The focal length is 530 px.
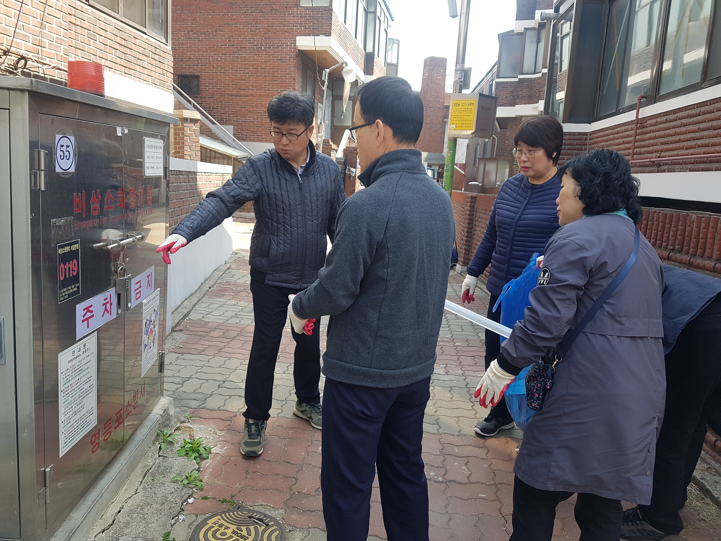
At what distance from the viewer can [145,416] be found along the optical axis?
3121mm

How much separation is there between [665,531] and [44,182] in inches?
125

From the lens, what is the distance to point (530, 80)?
20641 millimetres

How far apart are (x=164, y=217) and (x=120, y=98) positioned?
4.20 meters

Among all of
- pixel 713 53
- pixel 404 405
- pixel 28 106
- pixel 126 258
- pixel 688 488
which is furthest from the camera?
pixel 713 53

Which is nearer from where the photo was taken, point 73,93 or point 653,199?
point 73,93

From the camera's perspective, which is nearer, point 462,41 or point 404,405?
point 404,405

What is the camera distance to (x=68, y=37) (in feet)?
18.4

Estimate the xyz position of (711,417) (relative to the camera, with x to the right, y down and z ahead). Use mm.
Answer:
(1701, 711, 2568)

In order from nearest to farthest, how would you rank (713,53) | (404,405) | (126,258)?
(404,405) < (126,258) < (713,53)

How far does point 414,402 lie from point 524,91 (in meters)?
21.2

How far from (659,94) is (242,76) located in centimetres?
1456

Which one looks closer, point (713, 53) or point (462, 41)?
point (713, 53)

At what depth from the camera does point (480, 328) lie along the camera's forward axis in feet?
22.9

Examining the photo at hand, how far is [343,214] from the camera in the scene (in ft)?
6.00

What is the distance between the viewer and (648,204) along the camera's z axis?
539 cm

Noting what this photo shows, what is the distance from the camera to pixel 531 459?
2010mm

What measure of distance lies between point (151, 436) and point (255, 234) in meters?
1.34

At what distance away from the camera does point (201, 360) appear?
4969 millimetres

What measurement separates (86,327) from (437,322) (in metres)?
1.46

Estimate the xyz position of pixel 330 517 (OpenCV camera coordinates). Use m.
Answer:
(-0.12, 0.94, 2.03)

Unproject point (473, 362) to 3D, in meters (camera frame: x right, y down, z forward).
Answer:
(1.17, 0.95, 5.51)

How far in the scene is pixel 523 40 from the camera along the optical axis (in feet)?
66.8
